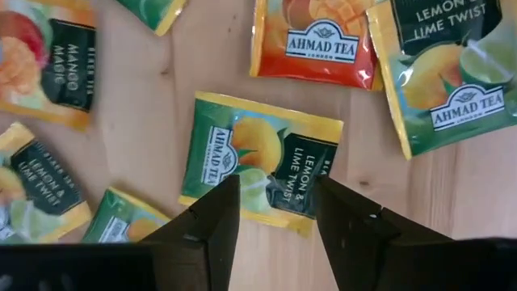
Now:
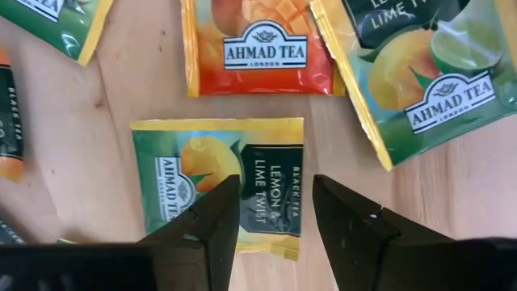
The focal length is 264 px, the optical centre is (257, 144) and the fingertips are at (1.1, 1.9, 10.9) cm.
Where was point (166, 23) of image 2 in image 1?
[239, 9]
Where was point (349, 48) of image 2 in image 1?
[392, 52]
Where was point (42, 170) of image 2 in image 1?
[102, 125]
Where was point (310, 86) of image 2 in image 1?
[354, 80]
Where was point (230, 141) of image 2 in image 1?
[278, 127]
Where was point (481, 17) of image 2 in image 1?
[501, 41]
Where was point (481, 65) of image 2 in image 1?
[497, 81]
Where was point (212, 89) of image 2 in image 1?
[270, 72]
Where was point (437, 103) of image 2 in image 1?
[457, 107]
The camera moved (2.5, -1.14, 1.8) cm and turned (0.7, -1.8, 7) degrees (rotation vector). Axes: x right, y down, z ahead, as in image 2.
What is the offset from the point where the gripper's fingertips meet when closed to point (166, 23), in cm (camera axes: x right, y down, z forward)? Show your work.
Same point in image 1: (239, 9)
Lens distortion: small
Corrected for the turn = (239, 9) rotated by (-0.7, 1.8, -7) degrees = (231, 16)
Parallax in x = 231 - 166 = 65 px
Pixels from centre = 231 - 257 = -26 px
Depth = (focal length * move right - pixels from centre * move ahead) / parallax = (264 * 2.5 - (-26) * 1.8) / 65 = (660 - (-46.8)) / 65 = 706.8 / 65 = 10.9 cm
Right of the camera = (x - centre x) * depth / focal length = (166 - 257) * 10.9 / 264 = -3.8 cm
Down from the camera = (y - centre y) * depth / focal length = (23 - 144) * 10.9 / 264 = -5.0 cm
From the fingertips = (right, down, depth) - fingertips = (-3.8, -5.0, 10.9) - (1.1, 1.9, 10.9) = (-4.9, -6.9, 0.0) cm
Between the fingers? no
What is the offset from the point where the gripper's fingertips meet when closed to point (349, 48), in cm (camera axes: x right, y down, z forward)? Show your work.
Same point in image 1: (392, 52)
Lens distortion: small
Corrected for the turn = (392, 52) rotated by (-0.7, 1.8, -7) degrees = (390, 38)
Parallax in x = 390 - 349 = 41 px
Pixels from centre = 390 - 257 = 133 px
Depth = (focal length * move right - pixels from centre * move ahead) / parallax = (264 * 2.5 - 133 * 1.8) / 41 = (660 - 239.4) / 41 = 420.6 / 41 = 10.3 cm
Right of the camera = (x - centre x) * depth / focal length = (349 - 257) * 10.3 / 264 = 3.6 cm
Down from the camera = (y - centre y) * depth / focal length = (48 - 144) * 10.3 / 264 = -3.7 cm
From the fingertips = (right, down, depth) - fingertips = (3.6, -3.7, 10.3) - (1.1, 1.9, 10.9) = (2.5, -5.6, -0.6) cm
Between the fingers? no
